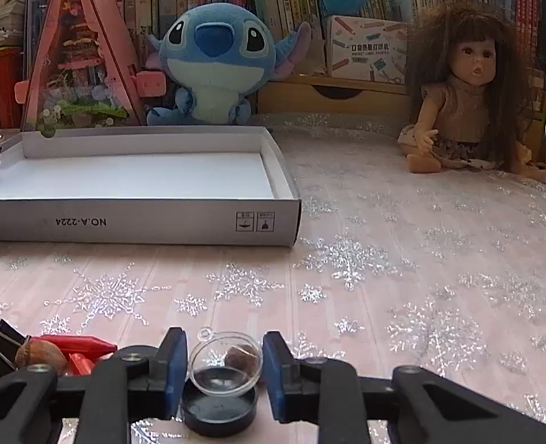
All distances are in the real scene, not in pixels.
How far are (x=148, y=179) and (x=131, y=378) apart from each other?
0.343m

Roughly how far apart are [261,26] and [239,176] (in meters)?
0.223

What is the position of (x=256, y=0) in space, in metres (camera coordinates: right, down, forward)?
(-0.018, -0.344, 0.605)

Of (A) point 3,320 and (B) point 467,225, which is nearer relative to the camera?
(A) point 3,320

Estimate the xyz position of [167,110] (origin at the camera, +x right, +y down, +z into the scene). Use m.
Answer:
(-0.130, -0.142, 0.518)

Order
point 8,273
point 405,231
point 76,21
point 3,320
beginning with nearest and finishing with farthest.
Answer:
1. point 3,320
2. point 8,273
3. point 405,231
4. point 76,21

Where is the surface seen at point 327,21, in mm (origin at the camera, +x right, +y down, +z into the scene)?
(91, -311, 615)

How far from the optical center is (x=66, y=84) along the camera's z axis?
0.510 metres

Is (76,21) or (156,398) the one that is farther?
(76,21)

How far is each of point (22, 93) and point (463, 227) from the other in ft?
1.935

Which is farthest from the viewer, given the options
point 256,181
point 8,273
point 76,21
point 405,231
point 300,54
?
point 300,54

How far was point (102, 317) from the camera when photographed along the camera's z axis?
21.7 centimetres

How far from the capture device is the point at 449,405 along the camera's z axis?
0.076 m

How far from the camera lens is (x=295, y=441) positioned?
0.158m

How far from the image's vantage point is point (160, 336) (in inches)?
8.28

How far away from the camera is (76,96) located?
51.5 cm

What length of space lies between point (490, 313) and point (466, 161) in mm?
336

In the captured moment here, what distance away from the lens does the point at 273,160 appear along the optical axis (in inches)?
16.53

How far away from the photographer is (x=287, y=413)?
93 millimetres

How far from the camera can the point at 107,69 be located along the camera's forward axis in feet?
1.656

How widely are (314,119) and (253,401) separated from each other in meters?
0.503

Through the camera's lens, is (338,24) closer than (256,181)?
No

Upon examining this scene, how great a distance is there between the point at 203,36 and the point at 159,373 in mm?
470
